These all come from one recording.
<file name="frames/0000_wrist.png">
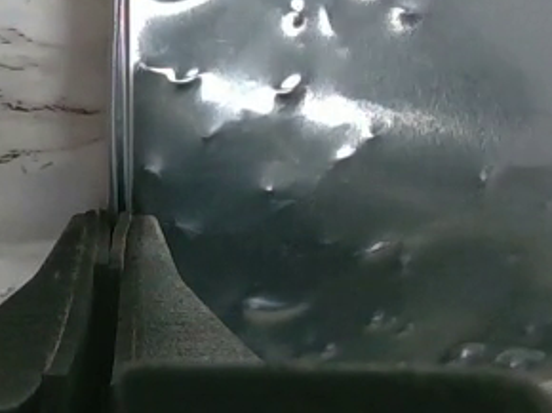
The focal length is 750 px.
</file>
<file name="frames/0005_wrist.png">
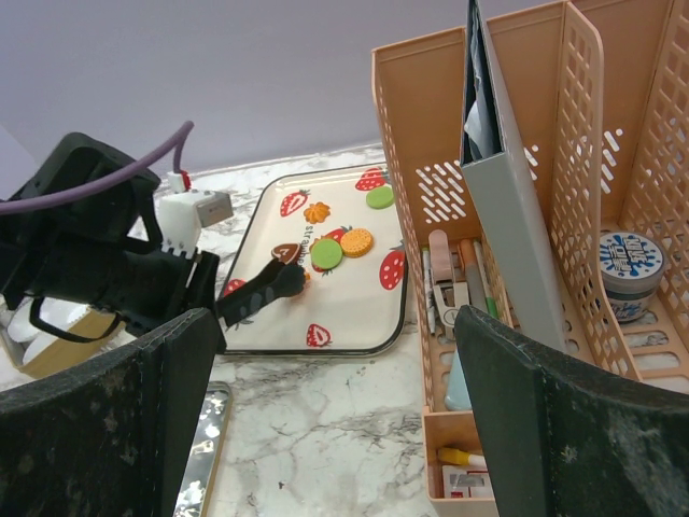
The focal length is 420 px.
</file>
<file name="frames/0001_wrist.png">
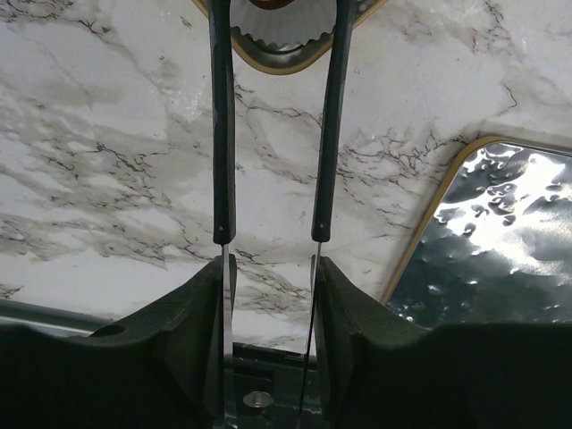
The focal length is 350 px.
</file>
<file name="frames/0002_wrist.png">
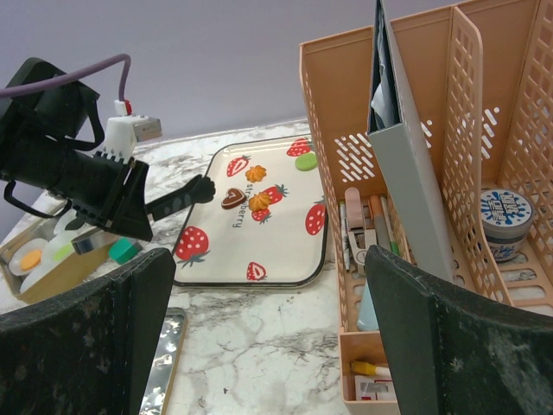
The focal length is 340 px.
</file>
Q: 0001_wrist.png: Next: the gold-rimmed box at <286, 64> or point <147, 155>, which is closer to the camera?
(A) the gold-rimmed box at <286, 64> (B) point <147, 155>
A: A
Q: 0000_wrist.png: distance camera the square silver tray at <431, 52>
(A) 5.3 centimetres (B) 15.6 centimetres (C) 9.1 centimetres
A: B
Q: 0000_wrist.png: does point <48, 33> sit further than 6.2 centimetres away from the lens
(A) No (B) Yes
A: B
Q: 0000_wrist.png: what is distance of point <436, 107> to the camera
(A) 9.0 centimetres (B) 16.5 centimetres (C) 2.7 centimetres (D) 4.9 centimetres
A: B
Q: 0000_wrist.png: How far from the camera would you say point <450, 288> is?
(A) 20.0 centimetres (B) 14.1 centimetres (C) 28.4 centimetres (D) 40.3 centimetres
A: A
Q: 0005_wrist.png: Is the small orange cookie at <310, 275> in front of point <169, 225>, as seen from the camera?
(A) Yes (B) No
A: B
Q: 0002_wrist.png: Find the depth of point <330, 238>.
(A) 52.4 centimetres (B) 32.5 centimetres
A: A
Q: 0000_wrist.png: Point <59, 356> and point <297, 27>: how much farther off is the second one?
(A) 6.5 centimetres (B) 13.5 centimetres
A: A
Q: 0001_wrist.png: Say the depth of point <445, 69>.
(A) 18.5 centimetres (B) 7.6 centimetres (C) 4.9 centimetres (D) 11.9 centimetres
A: A
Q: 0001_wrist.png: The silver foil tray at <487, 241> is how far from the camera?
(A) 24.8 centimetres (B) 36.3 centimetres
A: A
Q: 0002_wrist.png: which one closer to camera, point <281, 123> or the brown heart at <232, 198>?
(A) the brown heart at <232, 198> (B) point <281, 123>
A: A
